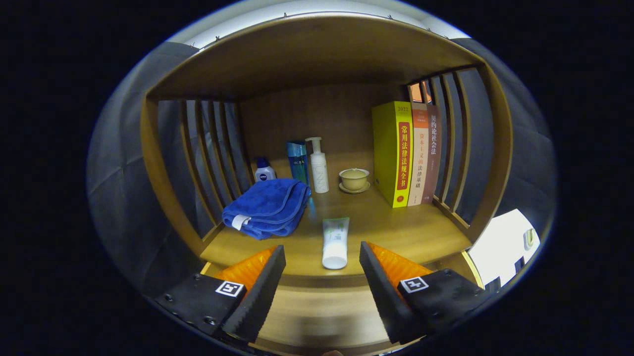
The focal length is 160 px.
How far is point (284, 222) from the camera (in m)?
0.294
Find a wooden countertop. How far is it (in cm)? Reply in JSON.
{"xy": [396, 230], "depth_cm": 27.9}
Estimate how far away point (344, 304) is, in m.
0.217
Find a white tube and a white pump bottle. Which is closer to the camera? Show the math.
White tube: pixel (335, 243), depth ≈ 23.6 cm
White pump bottle: pixel (319, 165), depth ≈ 44.5 cm
Compare the depths: 23.6 < 44.5
Answer: white tube
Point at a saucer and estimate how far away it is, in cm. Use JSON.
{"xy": [355, 192], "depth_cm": 43.9}
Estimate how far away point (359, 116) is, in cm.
41.1
